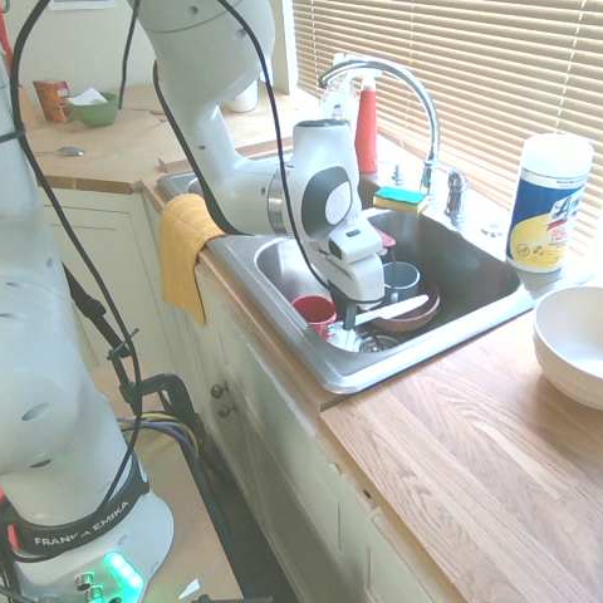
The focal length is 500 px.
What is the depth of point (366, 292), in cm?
70.3
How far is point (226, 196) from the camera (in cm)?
61.5
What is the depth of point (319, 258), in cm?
79.0
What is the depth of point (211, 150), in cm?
58.1
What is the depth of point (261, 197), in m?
0.60
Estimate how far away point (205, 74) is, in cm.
43.9
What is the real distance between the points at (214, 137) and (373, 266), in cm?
26.3
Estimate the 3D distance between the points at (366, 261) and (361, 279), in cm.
2.5
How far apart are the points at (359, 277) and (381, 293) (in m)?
0.05
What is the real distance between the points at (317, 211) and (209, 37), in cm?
22.6
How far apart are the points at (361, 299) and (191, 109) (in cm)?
32.7
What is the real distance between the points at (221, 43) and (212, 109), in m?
0.16
